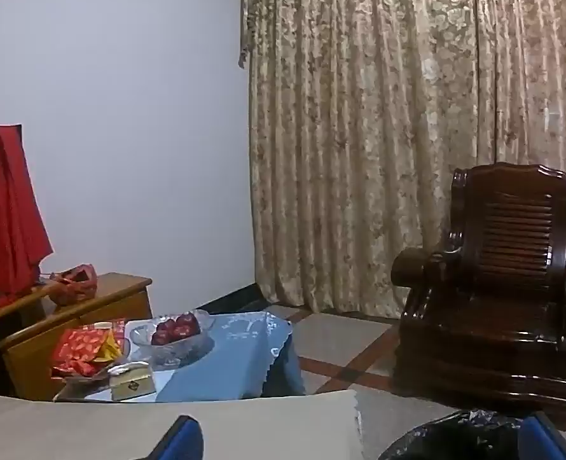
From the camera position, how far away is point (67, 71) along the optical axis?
5.975 ft

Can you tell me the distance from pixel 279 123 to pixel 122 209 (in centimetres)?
125.4

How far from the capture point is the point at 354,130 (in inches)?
96.41

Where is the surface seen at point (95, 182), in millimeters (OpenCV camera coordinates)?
(-1073, -308, 2038)

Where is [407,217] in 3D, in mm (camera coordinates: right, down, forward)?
(754, -86, 2321)

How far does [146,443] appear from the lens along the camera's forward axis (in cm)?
69.1

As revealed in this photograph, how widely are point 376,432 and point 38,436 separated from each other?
1.189 meters

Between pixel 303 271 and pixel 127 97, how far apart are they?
5.595 feet

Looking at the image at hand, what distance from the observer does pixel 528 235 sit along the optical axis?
1664 mm

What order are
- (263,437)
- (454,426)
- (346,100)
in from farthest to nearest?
(346,100) → (263,437) → (454,426)

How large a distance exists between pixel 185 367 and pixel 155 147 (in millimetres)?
1693

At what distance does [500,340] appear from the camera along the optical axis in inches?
48.44

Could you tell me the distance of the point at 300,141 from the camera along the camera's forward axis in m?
2.694

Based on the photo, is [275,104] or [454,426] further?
[275,104]

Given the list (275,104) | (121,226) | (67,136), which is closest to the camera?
(67,136)

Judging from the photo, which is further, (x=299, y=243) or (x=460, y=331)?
(x=299, y=243)

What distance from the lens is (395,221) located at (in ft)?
7.760

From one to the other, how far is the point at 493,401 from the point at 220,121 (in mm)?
2458

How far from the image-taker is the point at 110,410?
82.6cm

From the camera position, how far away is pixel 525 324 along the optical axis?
131.9 cm

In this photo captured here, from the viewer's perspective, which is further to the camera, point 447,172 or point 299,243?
point 299,243

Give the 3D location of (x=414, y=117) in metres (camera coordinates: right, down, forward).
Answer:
(0.753, -0.700, 2.193)

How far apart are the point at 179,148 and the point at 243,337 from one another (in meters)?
1.680
